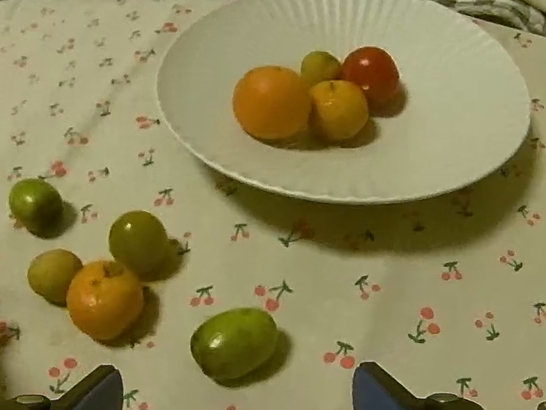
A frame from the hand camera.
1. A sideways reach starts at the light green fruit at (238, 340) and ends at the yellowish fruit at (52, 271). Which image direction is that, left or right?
Left
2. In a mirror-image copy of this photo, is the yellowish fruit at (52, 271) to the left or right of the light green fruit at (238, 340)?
Right
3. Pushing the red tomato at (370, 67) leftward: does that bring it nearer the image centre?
Yes
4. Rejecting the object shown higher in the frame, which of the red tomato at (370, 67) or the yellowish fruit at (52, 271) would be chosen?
The yellowish fruit
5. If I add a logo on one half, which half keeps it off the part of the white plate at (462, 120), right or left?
Left
